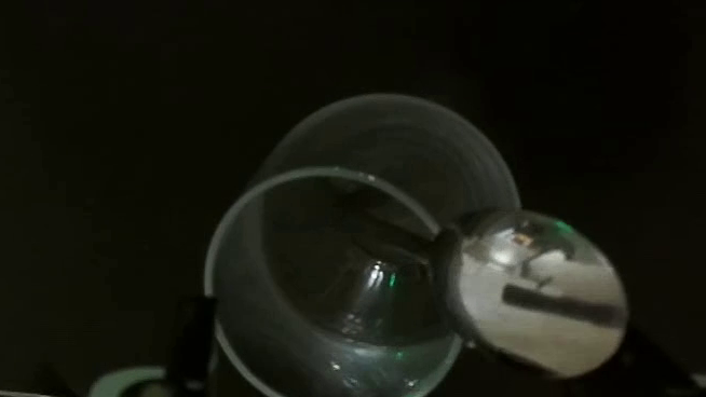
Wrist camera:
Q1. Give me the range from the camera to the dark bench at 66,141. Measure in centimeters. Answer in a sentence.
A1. The distance from the camera to the dark bench at 66,141 is 33.4 centimeters.

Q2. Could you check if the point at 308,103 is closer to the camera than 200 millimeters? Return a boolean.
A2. false

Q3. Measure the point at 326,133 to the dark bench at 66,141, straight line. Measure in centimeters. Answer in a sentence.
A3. In the real scene, the point at 326,133 and the dark bench at 66,141 are separated by 12.8 centimeters, point to point.

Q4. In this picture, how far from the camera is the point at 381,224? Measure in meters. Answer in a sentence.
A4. From where the picture was taken, the point at 381,224 is about 0.283 meters away.

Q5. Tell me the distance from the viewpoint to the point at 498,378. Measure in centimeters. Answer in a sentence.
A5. In camera coordinates, the point at 498,378 has a depth of 31.7 centimeters.

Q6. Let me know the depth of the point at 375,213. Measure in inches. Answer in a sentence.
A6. The range from the camera to the point at 375,213 is 11.2 inches.

